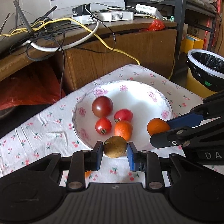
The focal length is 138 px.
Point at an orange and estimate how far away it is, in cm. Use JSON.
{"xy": [123, 130], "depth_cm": 21.0}
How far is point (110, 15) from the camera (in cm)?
37.9
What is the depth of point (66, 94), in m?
0.453
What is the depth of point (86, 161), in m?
0.104
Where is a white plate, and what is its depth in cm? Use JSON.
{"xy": [153, 95], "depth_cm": 27.9}
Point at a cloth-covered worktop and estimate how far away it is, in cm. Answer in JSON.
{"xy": [44, 125], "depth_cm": 25.9}
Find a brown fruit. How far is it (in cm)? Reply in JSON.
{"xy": [114, 147], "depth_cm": 15.0}
